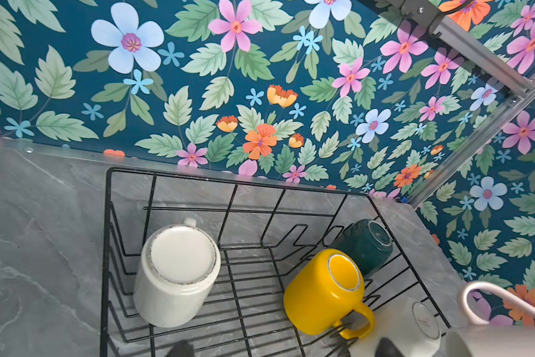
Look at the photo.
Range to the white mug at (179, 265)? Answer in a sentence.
The depth at the white mug at (179, 265) is 29.8 centimetres.
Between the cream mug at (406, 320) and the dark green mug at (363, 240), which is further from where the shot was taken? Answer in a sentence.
Of the dark green mug at (363, 240) and the cream mug at (406, 320), the one farther from the camera is the dark green mug.
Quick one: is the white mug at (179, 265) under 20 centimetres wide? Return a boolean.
True
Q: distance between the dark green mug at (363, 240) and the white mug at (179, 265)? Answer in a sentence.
Measured point to point, the dark green mug at (363, 240) and the white mug at (179, 265) are 26.7 centimetres apart.
